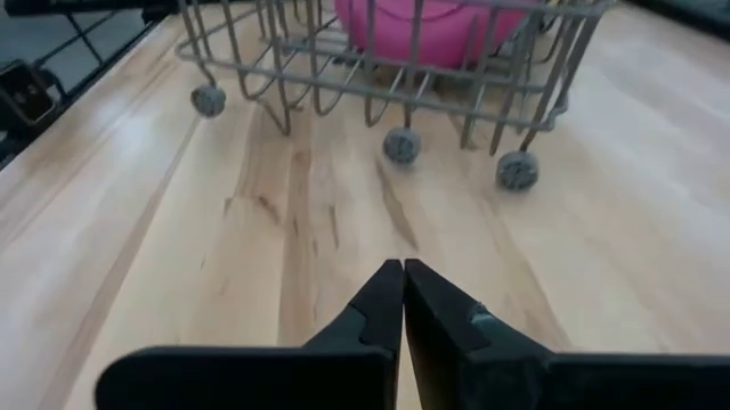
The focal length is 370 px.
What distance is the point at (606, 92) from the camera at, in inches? 13.4
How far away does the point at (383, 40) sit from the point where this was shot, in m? 0.322
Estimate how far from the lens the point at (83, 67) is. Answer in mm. 432
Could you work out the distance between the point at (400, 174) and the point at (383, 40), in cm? 13.9
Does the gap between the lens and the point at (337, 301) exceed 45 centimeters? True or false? False.
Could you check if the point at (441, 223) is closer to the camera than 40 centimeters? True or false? True.
